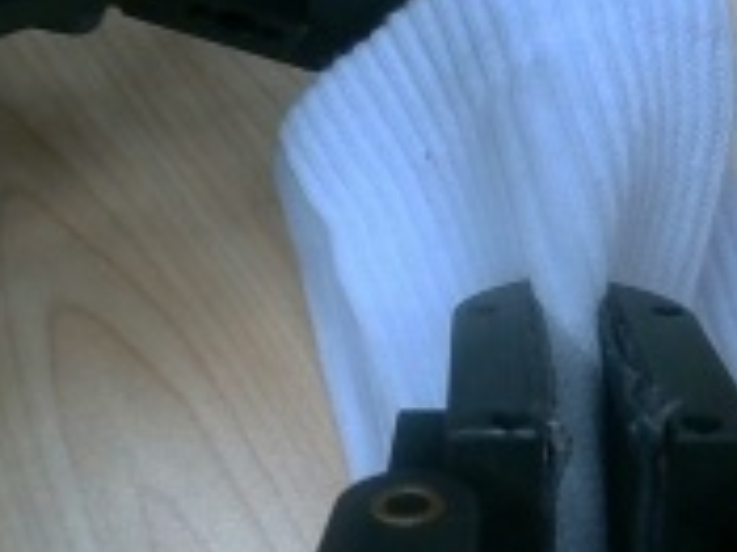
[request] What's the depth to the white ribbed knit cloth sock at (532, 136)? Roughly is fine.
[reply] about 10 cm
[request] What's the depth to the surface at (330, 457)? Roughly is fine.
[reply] about 14 cm
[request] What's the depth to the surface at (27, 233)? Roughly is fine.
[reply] about 18 cm
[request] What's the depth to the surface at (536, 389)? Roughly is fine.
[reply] about 8 cm
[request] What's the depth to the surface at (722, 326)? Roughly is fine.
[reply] about 13 cm
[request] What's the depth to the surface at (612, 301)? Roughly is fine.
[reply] about 9 cm
